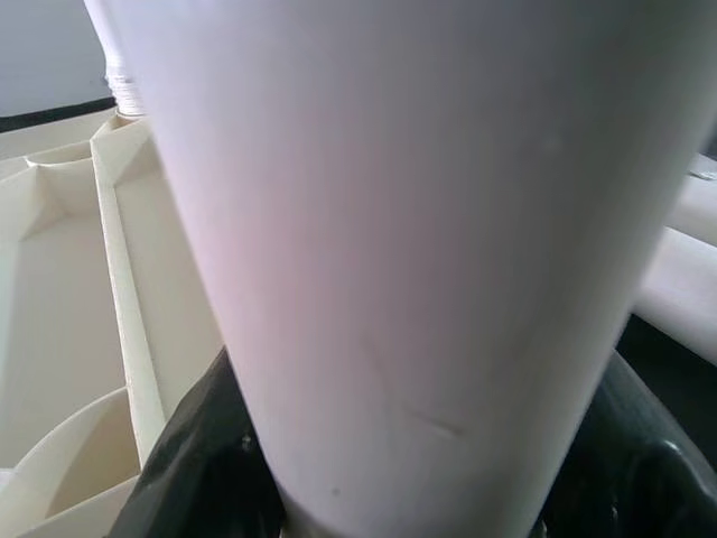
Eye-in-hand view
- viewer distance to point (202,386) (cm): 6.8
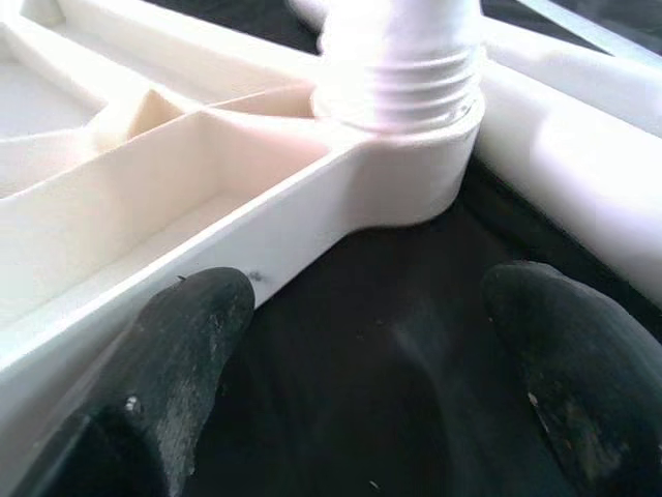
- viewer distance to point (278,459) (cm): 9.0
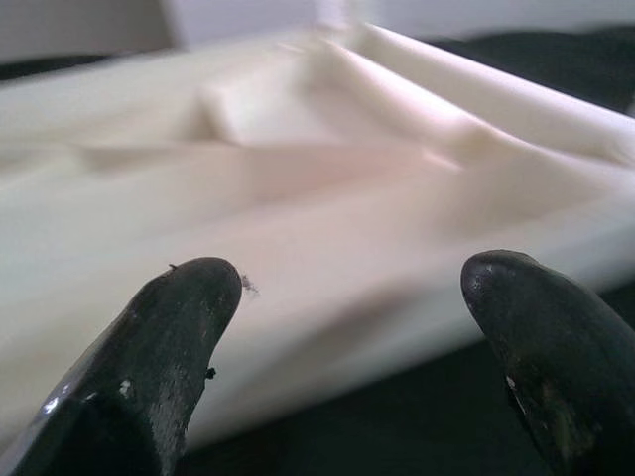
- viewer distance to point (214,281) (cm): 8.9
